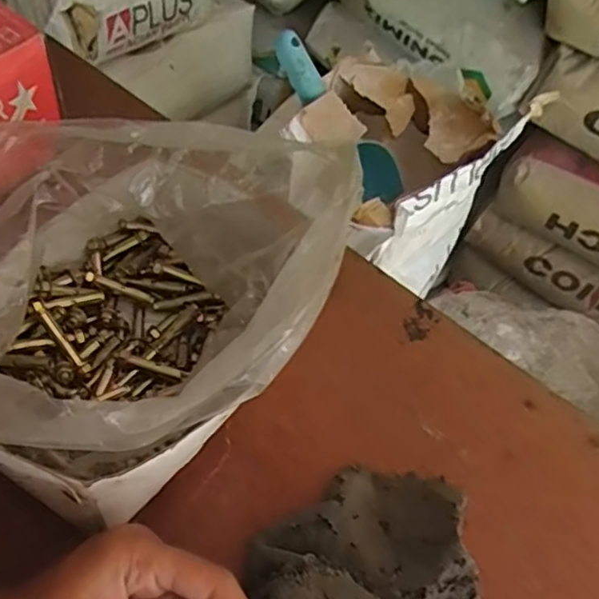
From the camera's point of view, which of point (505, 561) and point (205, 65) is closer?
point (505, 561)

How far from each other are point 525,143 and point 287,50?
19.95 inches

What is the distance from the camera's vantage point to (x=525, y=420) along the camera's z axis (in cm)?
39.1

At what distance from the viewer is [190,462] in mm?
336

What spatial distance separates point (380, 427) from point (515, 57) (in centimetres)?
68.4

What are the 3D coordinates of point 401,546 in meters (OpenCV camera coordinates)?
(0.054, 0.131, 0.323)

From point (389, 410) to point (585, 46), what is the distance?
25.33 inches

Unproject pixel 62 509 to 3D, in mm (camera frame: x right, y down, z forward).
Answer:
(-121, 107, 292)

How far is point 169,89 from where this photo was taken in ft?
2.994

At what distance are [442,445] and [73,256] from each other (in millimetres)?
252

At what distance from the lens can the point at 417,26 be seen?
939 millimetres

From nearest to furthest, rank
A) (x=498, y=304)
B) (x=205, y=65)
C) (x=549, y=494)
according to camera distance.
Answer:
(x=549, y=494), (x=498, y=304), (x=205, y=65)

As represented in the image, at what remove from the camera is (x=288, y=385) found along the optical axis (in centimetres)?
38.3

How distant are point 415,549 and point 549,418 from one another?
12.7cm

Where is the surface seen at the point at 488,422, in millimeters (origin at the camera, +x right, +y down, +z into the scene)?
(112, 76, 387)

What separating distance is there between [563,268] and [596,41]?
1.077 ft

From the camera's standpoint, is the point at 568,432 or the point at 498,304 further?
the point at 498,304

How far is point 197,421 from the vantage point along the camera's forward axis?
0.955 feet

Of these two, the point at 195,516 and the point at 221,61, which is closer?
the point at 195,516

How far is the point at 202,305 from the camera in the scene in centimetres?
38.9

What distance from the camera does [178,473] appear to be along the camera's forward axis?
0.331m

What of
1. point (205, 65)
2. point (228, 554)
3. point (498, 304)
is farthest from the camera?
point (205, 65)

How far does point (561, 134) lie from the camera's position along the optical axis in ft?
2.990
